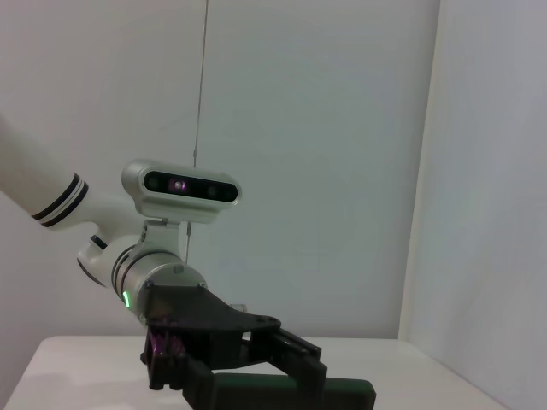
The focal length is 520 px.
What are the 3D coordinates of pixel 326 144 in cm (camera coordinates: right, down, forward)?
(7.3, -9.7, 81.0)

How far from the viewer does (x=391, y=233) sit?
2.829 feet

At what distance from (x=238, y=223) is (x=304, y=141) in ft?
0.532

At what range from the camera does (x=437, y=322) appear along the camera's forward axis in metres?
0.768

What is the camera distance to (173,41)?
73.1cm

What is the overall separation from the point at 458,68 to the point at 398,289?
0.362 meters

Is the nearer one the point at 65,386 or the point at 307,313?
the point at 65,386

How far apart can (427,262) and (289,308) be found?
229mm

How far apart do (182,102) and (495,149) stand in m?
0.432

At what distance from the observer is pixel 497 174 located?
678mm

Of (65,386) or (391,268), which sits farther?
(391,268)

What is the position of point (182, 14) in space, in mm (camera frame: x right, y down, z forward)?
(-135, -269, 728)

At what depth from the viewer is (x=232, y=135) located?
2.513 feet

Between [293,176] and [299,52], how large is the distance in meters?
0.186

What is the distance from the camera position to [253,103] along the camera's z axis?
0.769 m

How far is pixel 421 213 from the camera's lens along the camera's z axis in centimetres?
83.1

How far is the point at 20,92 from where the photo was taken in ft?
2.280

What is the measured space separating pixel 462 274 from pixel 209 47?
48.1 centimetres

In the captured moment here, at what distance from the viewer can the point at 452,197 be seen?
0.759 m

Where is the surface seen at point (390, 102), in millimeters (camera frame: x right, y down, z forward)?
(177, -165, 828)
